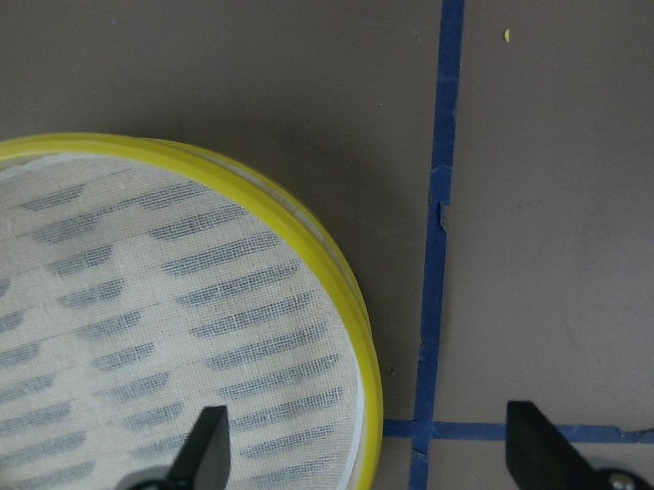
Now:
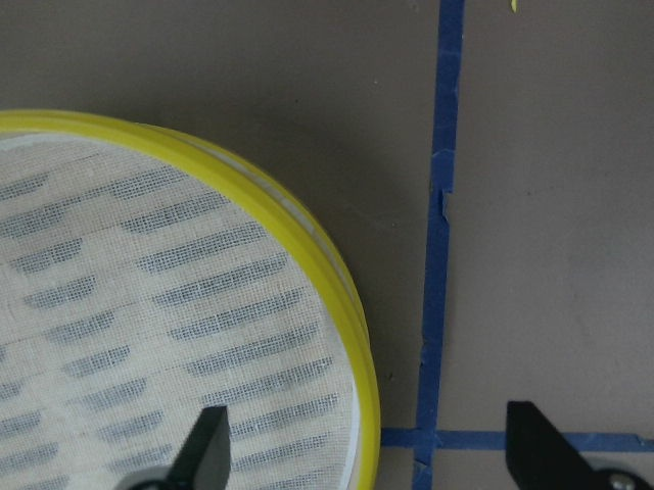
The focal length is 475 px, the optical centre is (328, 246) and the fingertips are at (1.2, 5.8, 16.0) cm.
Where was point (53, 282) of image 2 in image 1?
[86, 284]
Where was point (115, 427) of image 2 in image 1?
[139, 416]
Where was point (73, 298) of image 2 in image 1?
[103, 299]
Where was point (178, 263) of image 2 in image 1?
[200, 268]
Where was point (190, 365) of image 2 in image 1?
[209, 361]
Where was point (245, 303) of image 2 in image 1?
[260, 304]
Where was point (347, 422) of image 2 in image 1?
[352, 413]
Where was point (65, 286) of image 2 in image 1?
[97, 288]
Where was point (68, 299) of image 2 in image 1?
[99, 300]
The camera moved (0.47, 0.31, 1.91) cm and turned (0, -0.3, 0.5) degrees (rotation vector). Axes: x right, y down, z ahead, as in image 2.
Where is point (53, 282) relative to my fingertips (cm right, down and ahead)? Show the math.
In image 1: (86, 284)
Lens distortion: small
Corrected for the turn = (86, 284) rotated by (0, 0.3, -0.5) degrees = (89, 286)
Shift in x = 89 − 53 = 36 px
Pixels from centre = 89 − 328 = -239 px
Depth = (focal length × move right − pixels from centre × move ahead) ÷ shift = (475 × 0.47 − (-239) × 1.91) ÷ 36 = (223.25 − (-456.49)) ÷ 36 = 679.74 ÷ 36 = 18.9 cm
Right of the camera = (x − centre x) × depth ÷ focal length = (53 − 328) × 18.9 ÷ 475 = -10.9 cm
Down from the camera = (y − centre y) × depth ÷ focal length = (282 − 246) × 18.9 ÷ 475 = 1.4 cm
Offset = (right, down, depth) − fingertips = (-10.9, 1.4, 18.9) − (1.2, 5.8, 16.0) = (-12.1, -4.4, 2.9) cm
Between the fingers? no
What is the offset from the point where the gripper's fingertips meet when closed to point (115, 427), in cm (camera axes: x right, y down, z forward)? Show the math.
In image 1: (139, 416)
Lens distortion: small
Corrected for the turn = (139, 416) rotated by (0, 0.3, -0.5) degrees = (143, 417)
Shift in x = 143 − 115 = 28 px
Pixels from centre = 143 − 328 = -185 px
Depth = (focal length × move right − pixels from centre × move ahead) ÷ shift = (475 × 0.47 − (-185) × 1.91) ÷ 28 = (223.25 − (-353.35)) ÷ 28 = 576.6 ÷ 28 = 20.6 cm
Right of the camera = (x − centre x) × depth ÷ focal length = (115 − 328) × 20.6 ÷ 475 = -9.2 cm
Down from the camera = (y − centre y) × depth ÷ focal length = (427 − 246) × 20.6 ÷ 475 = 7.8 cm
Offset = (right, down, depth) − fingertips = (-9.2, 7.8, 20.6) − (1.2, 5.8, 16.0) = (-10.4, 2.0, 4.6) cm
Between the fingers? no
